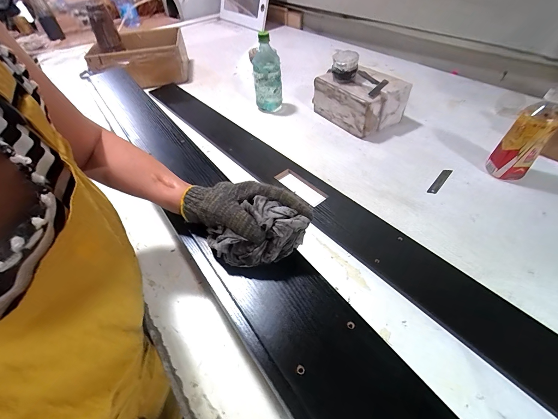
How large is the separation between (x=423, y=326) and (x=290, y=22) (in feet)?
5.264

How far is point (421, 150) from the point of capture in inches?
26.01

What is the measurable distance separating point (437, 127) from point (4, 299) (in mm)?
870

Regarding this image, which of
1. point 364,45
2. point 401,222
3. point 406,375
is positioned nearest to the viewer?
point 406,375

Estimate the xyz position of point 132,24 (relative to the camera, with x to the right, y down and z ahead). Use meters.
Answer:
(-0.909, -1.148, 1.672)

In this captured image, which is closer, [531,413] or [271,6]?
[531,413]

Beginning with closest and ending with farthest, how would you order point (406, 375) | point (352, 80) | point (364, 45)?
point (406, 375) < point (352, 80) < point (364, 45)

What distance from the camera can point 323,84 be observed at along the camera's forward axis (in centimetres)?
74.4

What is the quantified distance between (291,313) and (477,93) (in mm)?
909

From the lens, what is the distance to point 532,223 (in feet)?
1.633

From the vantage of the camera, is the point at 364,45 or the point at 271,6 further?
the point at 271,6

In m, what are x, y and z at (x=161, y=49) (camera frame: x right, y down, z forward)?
(-0.417, -0.569, 0.957)

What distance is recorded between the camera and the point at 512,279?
0.426 metres

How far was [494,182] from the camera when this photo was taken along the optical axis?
57.0 centimetres

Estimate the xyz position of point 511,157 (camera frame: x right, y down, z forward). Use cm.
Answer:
(46.4, -10.4, 53.6)

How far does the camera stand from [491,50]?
2.531ft

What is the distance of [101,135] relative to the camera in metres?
0.376

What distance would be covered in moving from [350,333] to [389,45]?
4.080ft

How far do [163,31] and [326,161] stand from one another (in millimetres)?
935

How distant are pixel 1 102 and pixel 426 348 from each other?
0.501 m

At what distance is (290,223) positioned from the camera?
30.0 centimetres

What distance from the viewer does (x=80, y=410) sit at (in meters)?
0.195

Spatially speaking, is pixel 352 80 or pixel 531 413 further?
pixel 352 80
